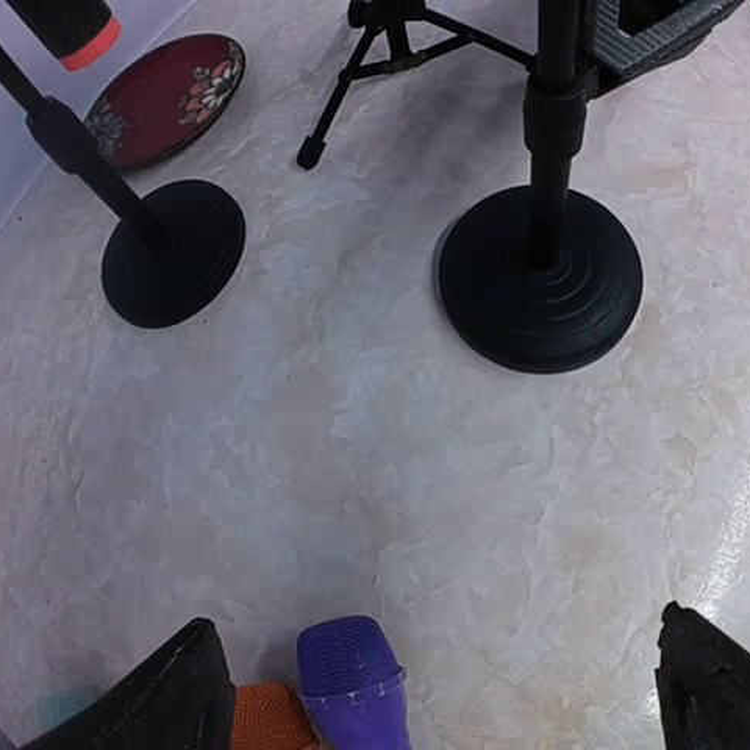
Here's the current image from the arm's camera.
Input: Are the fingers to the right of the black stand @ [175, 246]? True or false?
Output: True
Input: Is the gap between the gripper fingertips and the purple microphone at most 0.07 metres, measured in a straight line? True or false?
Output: False
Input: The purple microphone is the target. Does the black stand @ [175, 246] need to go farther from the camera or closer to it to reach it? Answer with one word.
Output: Closer
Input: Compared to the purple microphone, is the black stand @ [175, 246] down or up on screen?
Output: Up
